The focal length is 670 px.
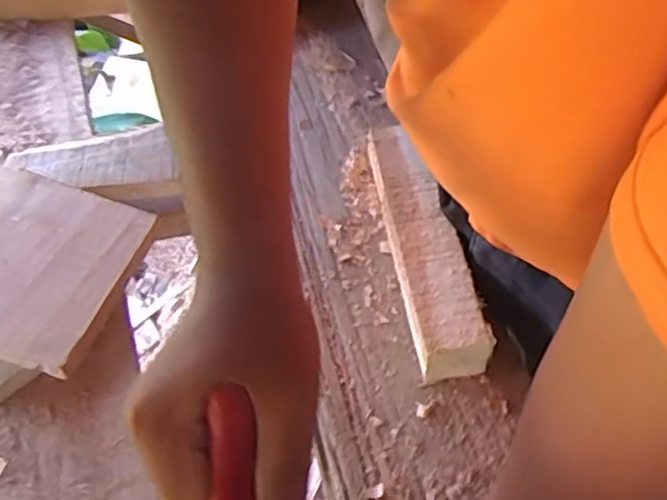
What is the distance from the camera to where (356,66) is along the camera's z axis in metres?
0.714

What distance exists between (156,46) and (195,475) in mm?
193

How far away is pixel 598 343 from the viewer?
225mm

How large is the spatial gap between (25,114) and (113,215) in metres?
0.222

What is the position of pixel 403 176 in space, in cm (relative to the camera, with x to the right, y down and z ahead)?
(6.1, -6.3, 57.1)

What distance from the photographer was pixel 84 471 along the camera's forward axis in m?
0.457

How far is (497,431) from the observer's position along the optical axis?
1.518ft

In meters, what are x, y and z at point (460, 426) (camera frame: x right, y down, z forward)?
(0.089, 0.124, 0.468)

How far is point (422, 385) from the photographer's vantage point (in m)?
0.486

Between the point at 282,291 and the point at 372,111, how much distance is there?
1.352ft

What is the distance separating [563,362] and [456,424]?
9.08 inches

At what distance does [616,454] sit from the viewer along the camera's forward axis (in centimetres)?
21.9

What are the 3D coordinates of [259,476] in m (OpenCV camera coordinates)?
(-0.028, 0.089, 0.272)

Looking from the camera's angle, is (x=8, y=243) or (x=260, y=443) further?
(x=8, y=243)

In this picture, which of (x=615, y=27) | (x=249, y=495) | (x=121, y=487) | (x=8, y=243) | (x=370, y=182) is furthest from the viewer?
(x=370, y=182)

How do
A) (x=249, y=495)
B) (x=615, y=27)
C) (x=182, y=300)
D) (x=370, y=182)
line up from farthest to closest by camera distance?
1. (x=182, y=300)
2. (x=370, y=182)
3. (x=249, y=495)
4. (x=615, y=27)

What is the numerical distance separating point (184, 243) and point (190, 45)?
392 millimetres

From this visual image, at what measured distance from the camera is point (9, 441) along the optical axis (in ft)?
1.563

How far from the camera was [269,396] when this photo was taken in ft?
0.910

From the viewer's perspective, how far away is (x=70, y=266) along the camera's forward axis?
51.3 centimetres

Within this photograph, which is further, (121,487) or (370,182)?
(370,182)

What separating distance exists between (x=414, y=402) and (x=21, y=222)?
330 mm

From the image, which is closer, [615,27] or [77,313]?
[615,27]
